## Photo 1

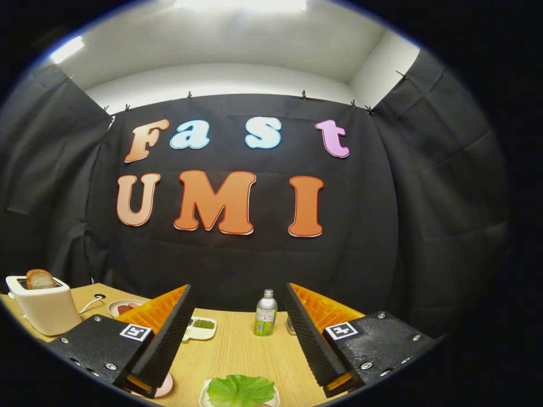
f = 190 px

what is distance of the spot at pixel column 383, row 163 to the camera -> 102.9 centimetres
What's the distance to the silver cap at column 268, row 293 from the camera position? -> 49.1 centimetres
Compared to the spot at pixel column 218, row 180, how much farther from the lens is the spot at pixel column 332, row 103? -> 25.1 centimetres
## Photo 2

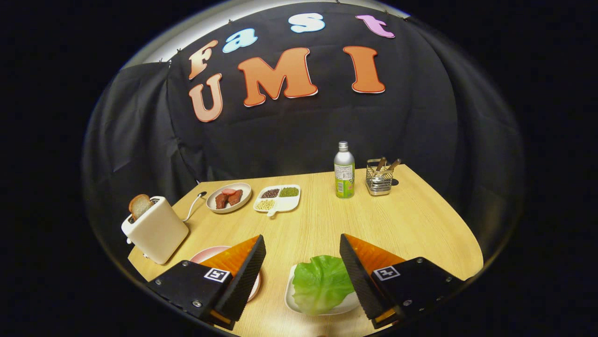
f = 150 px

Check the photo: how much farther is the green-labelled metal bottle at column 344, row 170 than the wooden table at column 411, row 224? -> 12.6 centimetres
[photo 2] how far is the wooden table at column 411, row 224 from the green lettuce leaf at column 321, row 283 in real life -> 28.4 centimetres
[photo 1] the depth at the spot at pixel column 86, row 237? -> 74.5 centimetres
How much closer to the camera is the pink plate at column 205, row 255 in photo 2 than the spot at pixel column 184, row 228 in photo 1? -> 55.3 centimetres
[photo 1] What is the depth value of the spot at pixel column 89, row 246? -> 73.8 centimetres
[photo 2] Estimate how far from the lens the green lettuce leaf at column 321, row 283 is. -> 20.2 centimetres
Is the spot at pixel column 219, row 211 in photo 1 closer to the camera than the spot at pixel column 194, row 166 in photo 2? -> yes
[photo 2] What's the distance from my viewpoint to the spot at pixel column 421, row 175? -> 70.8 centimetres
